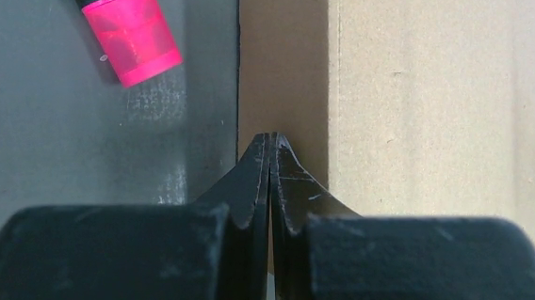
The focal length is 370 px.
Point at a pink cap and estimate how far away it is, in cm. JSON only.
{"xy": [127, 22], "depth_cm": 13.2}
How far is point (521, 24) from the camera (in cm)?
26.0
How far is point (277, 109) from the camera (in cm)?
15.8
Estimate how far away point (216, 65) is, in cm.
17.3
